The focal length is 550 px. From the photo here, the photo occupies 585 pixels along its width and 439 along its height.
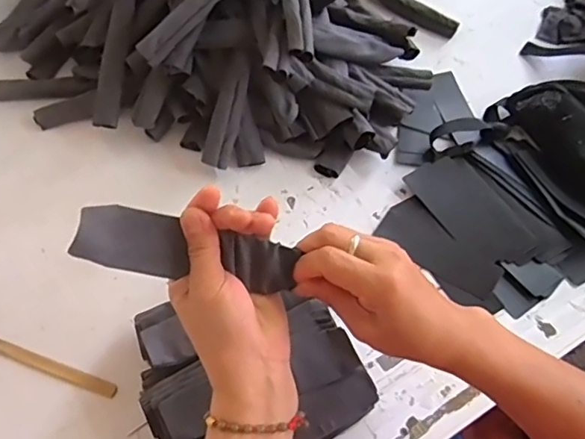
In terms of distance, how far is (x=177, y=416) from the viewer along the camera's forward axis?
0.50 metres

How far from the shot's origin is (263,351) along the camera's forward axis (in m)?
0.37

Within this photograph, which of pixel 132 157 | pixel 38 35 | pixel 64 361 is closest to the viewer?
pixel 64 361

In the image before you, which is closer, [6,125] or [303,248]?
[303,248]

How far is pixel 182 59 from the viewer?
66.9 cm

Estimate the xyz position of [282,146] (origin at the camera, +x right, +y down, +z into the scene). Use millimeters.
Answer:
(-14, -97, 734)

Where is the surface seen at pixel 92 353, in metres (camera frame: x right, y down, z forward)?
(-0.220, 0.148, 0.596)

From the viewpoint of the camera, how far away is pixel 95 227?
361 mm

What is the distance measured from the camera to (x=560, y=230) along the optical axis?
66.5 cm

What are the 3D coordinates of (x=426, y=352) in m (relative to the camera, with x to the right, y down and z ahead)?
(0.092, 0.092, 0.381)

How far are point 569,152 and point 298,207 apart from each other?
356mm

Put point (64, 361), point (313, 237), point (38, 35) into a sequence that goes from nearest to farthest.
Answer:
1. point (313, 237)
2. point (64, 361)
3. point (38, 35)

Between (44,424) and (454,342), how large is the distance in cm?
42.5

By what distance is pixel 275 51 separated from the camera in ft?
2.07

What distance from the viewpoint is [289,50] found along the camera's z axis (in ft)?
2.06

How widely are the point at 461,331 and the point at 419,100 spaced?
1.557ft

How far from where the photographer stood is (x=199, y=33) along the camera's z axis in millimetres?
667

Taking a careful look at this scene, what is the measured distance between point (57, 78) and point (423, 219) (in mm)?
555

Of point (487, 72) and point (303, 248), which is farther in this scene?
point (487, 72)

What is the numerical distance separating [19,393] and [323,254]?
40.4 cm

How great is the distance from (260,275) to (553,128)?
1.741 ft

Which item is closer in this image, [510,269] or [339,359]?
[339,359]

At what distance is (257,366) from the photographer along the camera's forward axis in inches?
14.10
